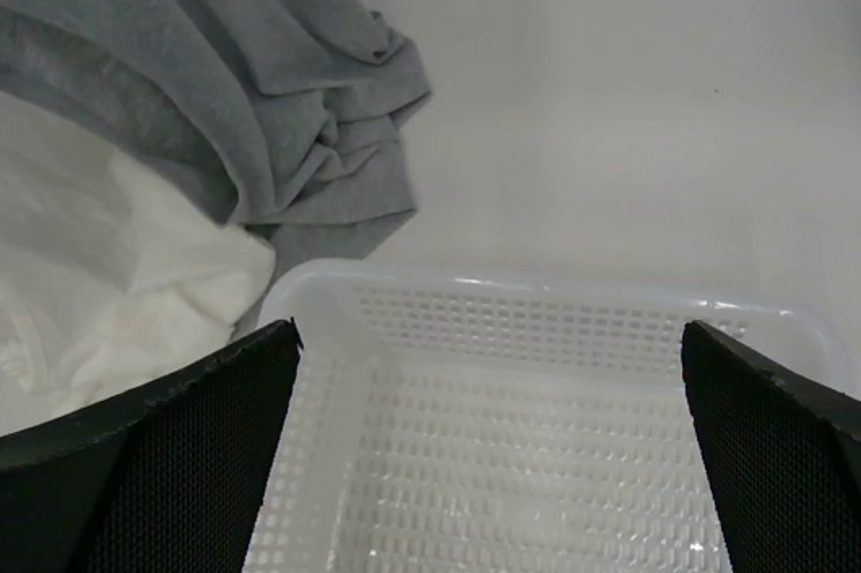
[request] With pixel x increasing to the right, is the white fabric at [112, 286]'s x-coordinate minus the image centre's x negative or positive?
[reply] negative
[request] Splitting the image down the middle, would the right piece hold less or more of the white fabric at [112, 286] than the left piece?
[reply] less
